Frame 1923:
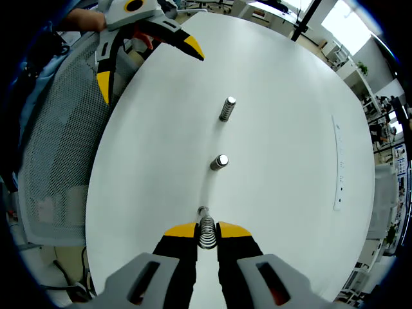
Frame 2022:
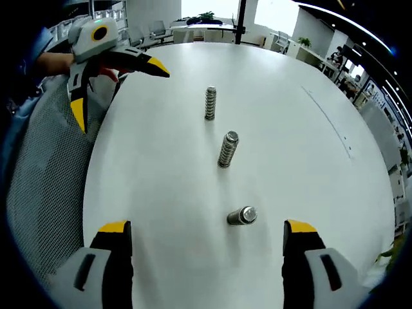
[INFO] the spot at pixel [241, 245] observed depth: 129 millimeters
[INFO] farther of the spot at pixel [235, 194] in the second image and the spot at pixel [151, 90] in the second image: The spot at pixel [151, 90] in the second image
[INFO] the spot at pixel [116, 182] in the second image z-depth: 157 millimeters
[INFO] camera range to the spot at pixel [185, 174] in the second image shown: 170 millimeters
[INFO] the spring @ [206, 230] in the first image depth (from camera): 99 millimeters
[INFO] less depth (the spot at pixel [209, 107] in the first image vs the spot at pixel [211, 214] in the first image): The spot at pixel [211, 214] in the first image
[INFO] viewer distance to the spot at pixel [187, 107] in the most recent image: 231 millimeters
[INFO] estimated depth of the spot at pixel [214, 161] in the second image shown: 181 millimeters
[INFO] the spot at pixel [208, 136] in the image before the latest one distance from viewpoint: 223 millimeters
